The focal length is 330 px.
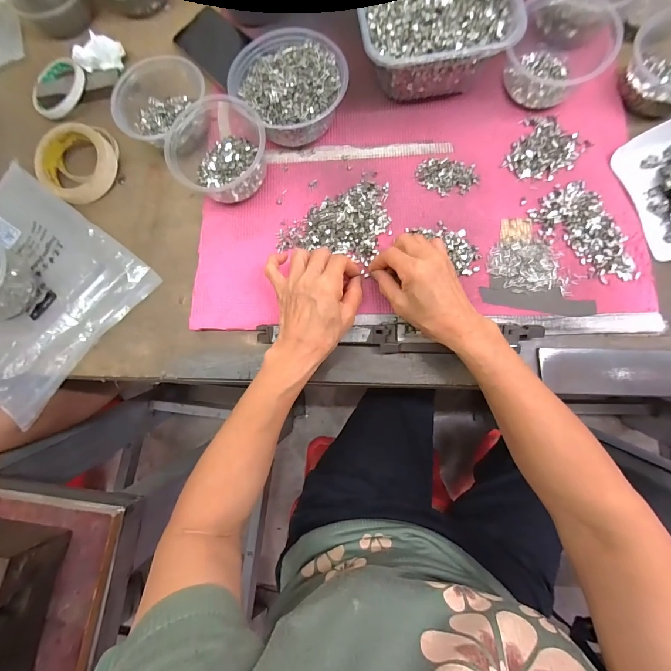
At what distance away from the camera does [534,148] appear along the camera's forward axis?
0.398 metres

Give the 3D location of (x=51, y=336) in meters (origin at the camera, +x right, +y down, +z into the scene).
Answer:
(-0.350, 0.002, 0.409)

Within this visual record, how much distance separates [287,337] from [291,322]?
0.050 ft

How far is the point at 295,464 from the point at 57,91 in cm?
97.1

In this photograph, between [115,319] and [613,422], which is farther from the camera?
[613,422]

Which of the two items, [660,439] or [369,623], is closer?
[369,623]

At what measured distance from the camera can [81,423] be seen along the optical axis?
27.91 inches

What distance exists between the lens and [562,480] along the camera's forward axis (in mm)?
293

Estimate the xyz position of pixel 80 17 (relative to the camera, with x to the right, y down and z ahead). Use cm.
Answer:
(-37.7, -47.0, 49.1)

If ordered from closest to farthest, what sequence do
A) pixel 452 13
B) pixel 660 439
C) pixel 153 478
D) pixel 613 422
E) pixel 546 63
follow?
pixel 452 13, pixel 546 63, pixel 153 478, pixel 660 439, pixel 613 422

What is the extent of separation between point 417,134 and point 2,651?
2.394ft

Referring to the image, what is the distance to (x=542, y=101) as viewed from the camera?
0.409 metres

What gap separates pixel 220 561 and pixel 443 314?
30.3cm

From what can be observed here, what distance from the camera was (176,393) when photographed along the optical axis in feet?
3.415

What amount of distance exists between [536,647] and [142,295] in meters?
0.505

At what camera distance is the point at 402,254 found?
332 mm

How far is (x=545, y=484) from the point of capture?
1.013 ft

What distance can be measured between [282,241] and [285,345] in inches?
5.78

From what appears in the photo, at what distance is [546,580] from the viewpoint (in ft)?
1.541

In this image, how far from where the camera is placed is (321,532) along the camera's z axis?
43.6cm

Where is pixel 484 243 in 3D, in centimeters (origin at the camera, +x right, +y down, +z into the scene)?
(17.5, -10.8, 38.9)

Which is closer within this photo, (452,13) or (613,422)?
(452,13)

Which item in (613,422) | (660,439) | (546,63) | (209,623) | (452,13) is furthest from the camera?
(613,422)
